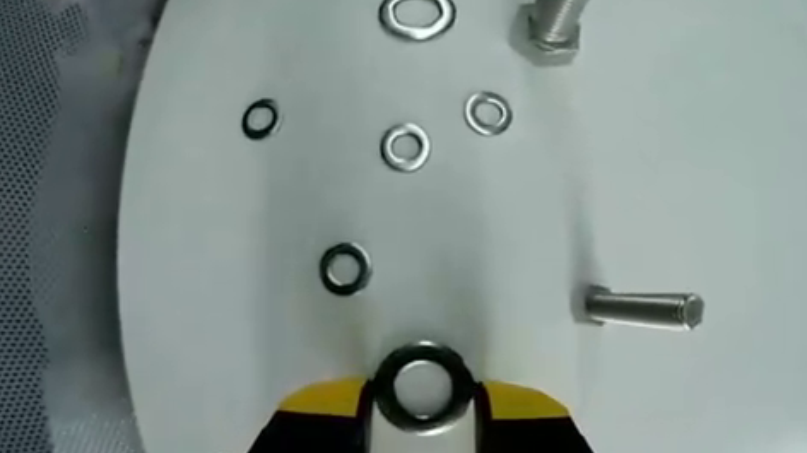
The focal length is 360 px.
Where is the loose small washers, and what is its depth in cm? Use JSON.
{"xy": [406, 146], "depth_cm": 13.9}
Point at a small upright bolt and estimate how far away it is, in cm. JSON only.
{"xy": [645, 306], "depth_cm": 8.6}
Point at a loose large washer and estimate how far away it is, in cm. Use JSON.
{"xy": [414, 12], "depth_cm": 15.0}
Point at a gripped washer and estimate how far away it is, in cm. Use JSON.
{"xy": [418, 358], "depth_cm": 12.4}
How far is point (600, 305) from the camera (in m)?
0.113
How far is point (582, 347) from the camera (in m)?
0.123
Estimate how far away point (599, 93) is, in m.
0.141
